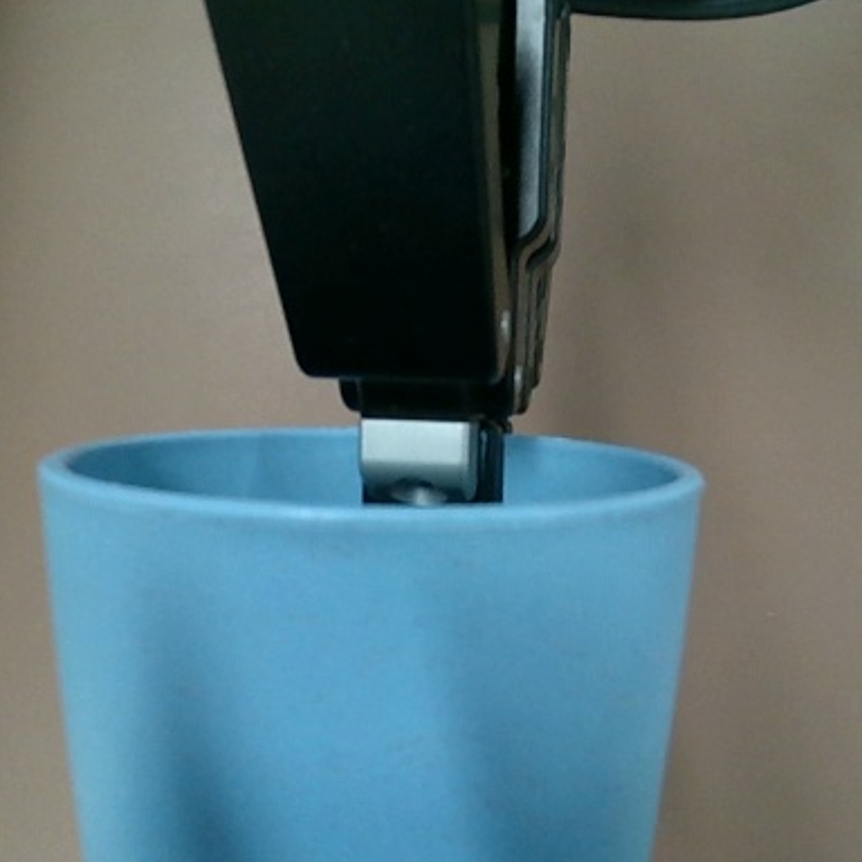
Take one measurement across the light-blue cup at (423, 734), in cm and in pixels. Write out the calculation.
Actual size ≈ 6.8 cm
Opposite edges: (68, 734), (667, 734)
Apparent size = 667 - 68 = 599 px
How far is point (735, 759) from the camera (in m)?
0.48
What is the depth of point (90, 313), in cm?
57.8
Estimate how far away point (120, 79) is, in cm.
65.8
